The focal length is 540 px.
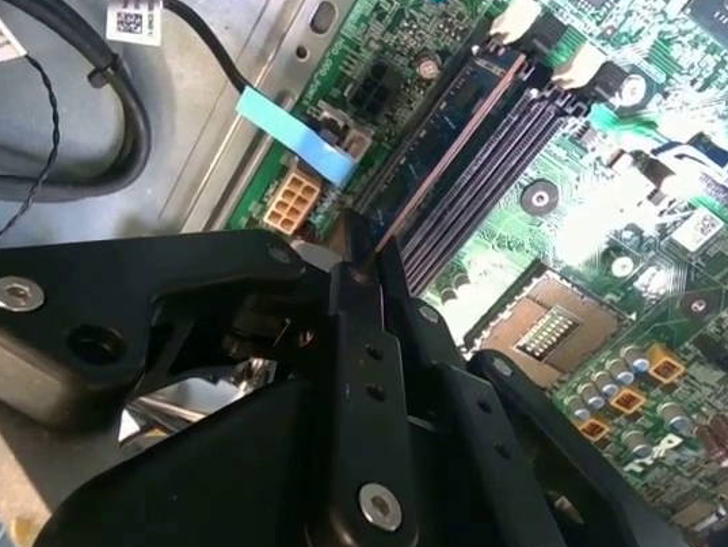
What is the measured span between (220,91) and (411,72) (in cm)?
6.1

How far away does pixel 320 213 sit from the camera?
167mm

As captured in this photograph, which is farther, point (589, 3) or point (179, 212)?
point (179, 212)

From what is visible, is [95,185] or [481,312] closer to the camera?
[95,185]

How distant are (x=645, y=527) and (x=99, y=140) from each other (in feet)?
0.585

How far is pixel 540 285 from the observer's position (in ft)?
0.612

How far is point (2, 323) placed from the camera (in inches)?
2.47

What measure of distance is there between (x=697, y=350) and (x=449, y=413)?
159 millimetres

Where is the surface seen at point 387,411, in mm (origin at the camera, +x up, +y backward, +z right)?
(-20, -80, 3)

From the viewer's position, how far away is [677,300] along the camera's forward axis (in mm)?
193

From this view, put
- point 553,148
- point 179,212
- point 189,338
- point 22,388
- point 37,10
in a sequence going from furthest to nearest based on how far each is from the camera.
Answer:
point 179,212, point 553,148, point 37,10, point 189,338, point 22,388

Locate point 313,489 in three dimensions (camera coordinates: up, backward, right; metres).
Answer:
(-0.027, -0.067, -0.006)

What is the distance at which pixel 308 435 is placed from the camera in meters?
0.079

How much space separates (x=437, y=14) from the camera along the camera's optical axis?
0.467ft

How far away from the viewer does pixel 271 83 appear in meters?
0.161

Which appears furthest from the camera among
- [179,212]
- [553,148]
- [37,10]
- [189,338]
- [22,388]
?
[179,212]

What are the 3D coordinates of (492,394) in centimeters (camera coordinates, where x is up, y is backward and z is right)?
(-2.1, -9.7, 2.3)

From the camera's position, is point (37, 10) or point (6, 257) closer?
point (6, 257)

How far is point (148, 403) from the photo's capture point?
8.63 inches

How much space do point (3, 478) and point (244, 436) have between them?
0.094 feet

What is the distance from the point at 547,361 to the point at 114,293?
16.7 centimetres

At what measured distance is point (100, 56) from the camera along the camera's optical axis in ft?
0.486

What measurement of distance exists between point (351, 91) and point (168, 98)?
0.060m
